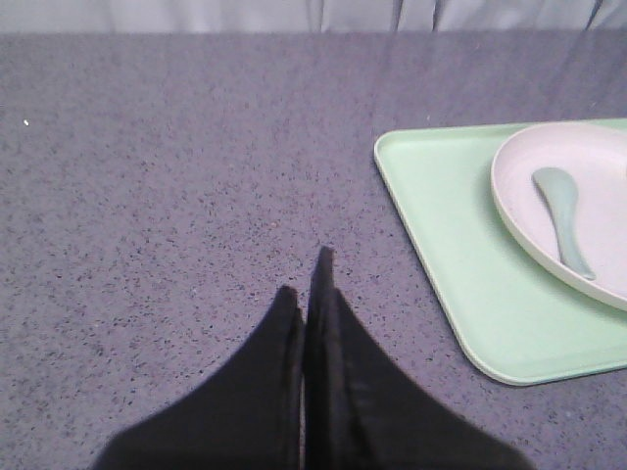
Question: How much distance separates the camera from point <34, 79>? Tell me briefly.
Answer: The depth of point <34, 79> is 512 mm.

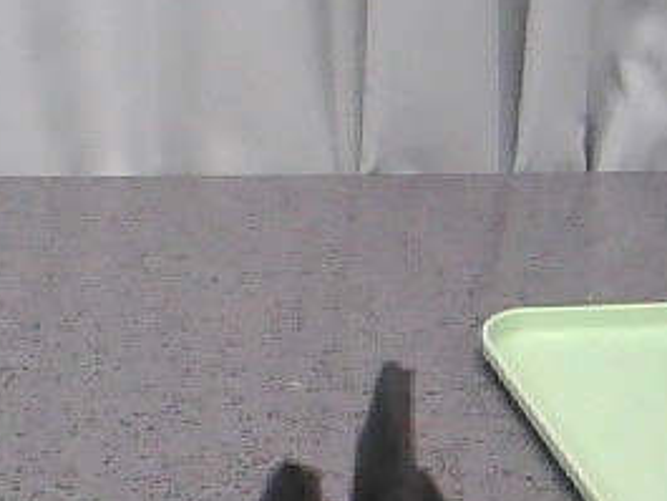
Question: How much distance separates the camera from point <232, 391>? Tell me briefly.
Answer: The depth of point <232, 391> is 532 mm.

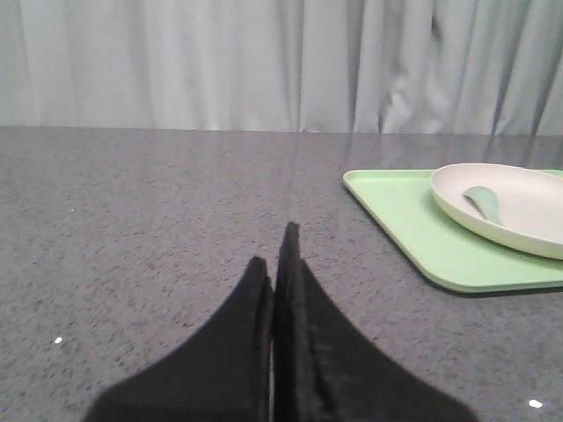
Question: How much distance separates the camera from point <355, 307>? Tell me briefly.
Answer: The depth of point <355, 307> is 342 mm.

